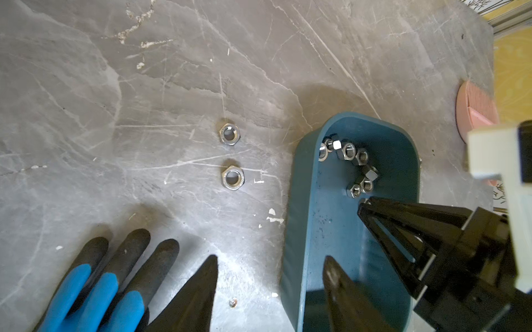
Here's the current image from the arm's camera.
the small hex nut located at (363, 181) left or right of hand: right
the shallow teal plastic storage box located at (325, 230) forward separation from the jaw tips along the gripper's axis: 0.126 metres
left or right from the gripper to the shallow teal plastic storage box: right
fingertips to the small hex nut located at (363, 181) along approach axis: 0.167 metres
